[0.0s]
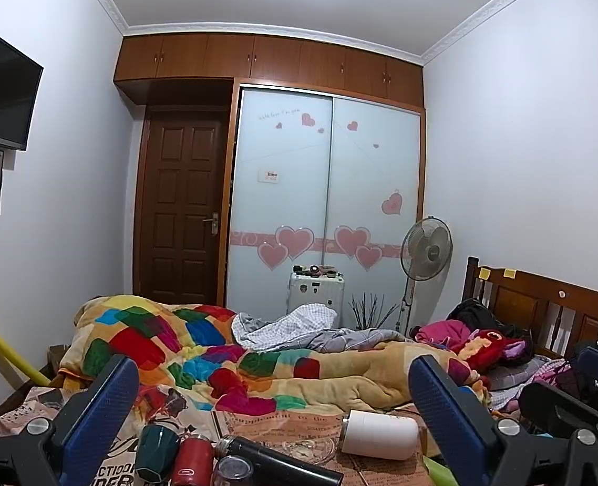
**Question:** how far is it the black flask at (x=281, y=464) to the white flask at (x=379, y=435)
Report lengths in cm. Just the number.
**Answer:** 18.3

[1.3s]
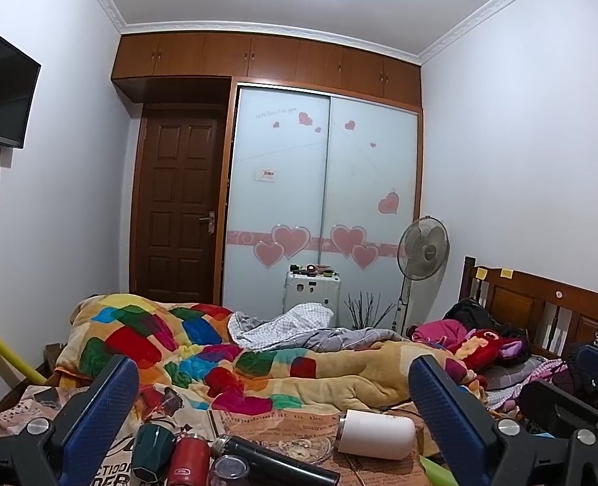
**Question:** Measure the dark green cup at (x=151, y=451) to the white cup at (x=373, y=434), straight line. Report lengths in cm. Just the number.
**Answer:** 37.0

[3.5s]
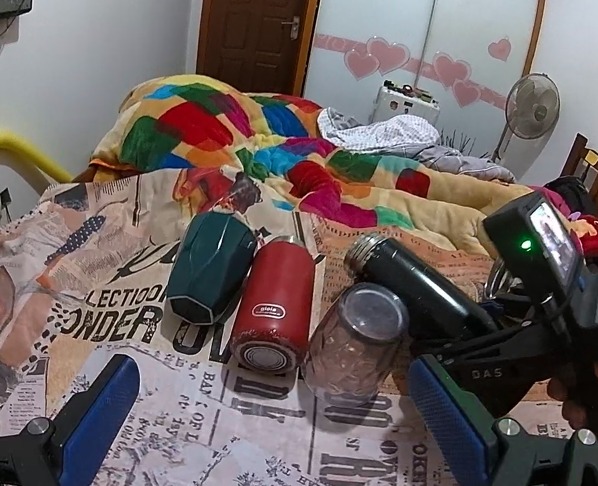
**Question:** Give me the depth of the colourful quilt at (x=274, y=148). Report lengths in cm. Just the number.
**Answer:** 83.0

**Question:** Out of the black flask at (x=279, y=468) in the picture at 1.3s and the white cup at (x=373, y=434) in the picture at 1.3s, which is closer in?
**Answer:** black flask

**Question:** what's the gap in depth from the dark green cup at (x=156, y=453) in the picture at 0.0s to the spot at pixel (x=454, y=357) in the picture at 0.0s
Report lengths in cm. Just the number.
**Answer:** 52.8

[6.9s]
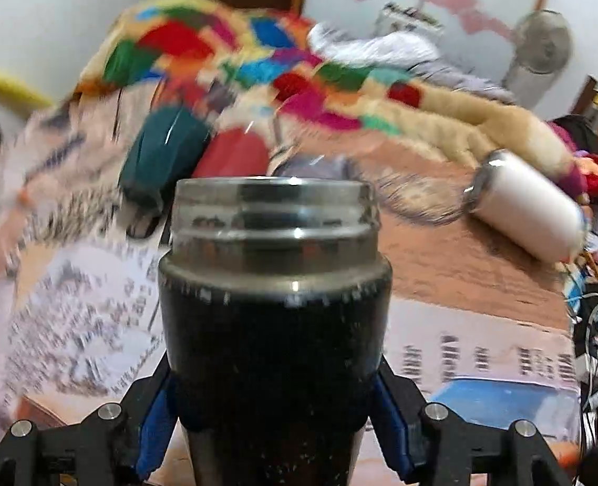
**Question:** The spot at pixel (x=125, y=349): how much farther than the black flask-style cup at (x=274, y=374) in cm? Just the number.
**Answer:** 12.1

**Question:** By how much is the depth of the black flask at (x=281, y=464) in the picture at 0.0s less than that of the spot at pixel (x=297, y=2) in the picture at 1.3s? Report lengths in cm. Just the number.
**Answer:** 142.4

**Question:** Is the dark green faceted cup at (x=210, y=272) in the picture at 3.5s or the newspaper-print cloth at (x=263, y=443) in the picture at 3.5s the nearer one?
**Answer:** newspaper-print cloth

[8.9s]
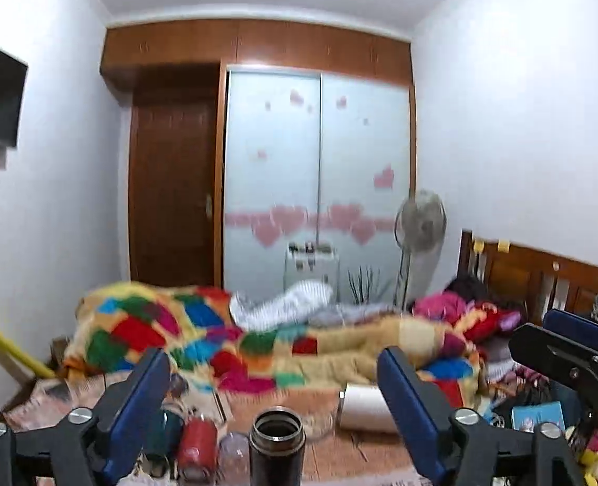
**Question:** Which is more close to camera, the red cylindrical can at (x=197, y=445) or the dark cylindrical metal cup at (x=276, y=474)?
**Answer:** dark cylindrical metal cup

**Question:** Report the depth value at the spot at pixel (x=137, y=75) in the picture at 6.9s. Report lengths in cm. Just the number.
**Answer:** 53.1

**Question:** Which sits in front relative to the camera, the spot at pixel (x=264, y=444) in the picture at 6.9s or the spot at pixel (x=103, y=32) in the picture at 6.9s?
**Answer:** spot at pixel (x=264, y=444) in the picture at 6.9s

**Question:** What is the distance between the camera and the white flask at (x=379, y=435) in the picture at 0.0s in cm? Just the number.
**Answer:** 47.2

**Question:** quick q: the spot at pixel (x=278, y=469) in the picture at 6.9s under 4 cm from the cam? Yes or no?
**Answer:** no

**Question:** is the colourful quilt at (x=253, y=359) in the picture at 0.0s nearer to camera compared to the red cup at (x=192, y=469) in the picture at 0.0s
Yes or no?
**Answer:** no

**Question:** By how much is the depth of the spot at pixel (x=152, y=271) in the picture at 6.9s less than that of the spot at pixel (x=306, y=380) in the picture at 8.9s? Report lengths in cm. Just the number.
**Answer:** 63.1

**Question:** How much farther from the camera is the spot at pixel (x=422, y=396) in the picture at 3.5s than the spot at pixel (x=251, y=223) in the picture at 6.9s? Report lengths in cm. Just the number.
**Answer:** 2.7

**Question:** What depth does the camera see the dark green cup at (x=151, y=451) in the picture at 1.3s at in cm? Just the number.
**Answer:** 38.2

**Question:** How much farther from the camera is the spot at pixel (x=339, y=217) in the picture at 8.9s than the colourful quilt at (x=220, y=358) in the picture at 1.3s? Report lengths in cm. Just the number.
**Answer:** 147.7

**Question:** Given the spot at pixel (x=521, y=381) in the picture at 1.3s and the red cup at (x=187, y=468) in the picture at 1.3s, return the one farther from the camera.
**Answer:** spot at pixel (x=521, y=381) in the picture at 1.3s

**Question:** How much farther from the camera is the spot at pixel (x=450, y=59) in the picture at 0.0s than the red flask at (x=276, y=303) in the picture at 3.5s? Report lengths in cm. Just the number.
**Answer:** 174.8

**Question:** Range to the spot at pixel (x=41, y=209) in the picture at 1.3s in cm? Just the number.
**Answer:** 137.2

